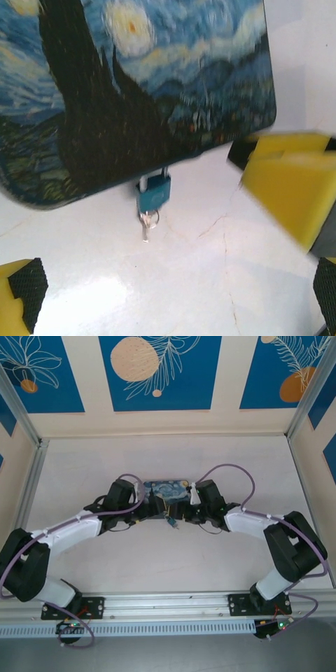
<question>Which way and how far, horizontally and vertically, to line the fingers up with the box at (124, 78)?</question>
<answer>left by 2.2 cm / up by 5.6 cm</answer>
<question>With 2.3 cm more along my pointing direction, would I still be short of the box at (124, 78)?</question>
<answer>yes</answer>
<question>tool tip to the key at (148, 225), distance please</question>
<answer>12.3 cm</answer>
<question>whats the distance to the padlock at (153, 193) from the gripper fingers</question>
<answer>9.2 cm</answer>
